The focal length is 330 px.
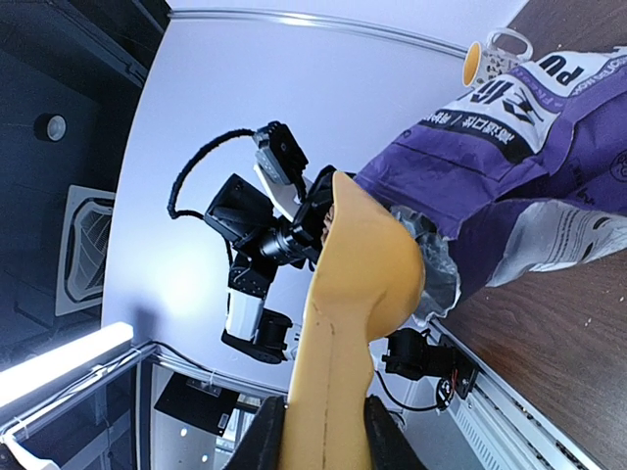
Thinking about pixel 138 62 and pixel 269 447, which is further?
pixel 138 62

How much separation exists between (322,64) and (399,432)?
0.89m

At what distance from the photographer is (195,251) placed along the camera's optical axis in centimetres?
81.9

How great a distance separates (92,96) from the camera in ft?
6.82

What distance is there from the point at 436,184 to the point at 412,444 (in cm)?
73.2

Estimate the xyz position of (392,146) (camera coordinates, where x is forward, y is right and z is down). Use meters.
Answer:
(0.223, 0.051, -0.060)

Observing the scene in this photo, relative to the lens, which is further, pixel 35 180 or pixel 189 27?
pixel 35 180

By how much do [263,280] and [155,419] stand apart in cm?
431.4

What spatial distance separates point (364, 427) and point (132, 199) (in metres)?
0.92

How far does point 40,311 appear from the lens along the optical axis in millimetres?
1834

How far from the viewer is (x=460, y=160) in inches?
6.47

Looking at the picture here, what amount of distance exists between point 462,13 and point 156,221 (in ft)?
3.10

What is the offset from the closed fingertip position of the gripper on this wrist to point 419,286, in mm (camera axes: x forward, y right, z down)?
(31, 37, -34)

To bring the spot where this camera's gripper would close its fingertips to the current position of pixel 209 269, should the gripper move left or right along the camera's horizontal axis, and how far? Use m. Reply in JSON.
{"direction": "left", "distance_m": 0.282}

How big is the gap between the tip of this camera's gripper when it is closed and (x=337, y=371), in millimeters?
19

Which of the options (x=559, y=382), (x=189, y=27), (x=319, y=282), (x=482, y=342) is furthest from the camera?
(x=189, y=27)

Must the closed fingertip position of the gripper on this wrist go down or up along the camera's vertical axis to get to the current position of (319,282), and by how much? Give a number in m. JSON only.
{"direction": "up", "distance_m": 0.038}

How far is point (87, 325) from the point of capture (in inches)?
92.60

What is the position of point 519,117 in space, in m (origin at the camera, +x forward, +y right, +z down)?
(0.155, 0.112, -0.064)

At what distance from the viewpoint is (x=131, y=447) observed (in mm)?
3131

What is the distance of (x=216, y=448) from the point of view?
3.45 m

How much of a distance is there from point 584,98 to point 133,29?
3.10 m

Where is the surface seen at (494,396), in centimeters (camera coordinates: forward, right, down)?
(41.5, 26.7, 24.8)

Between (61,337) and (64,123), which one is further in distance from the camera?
(61,337)

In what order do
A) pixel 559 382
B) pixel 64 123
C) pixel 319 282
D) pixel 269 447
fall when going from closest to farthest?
pixel 269 447 → pixel 319 282 → pixel 559 382 → pixel 64 123

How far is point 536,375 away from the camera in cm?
33.5

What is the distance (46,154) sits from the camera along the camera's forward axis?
176.0 cm
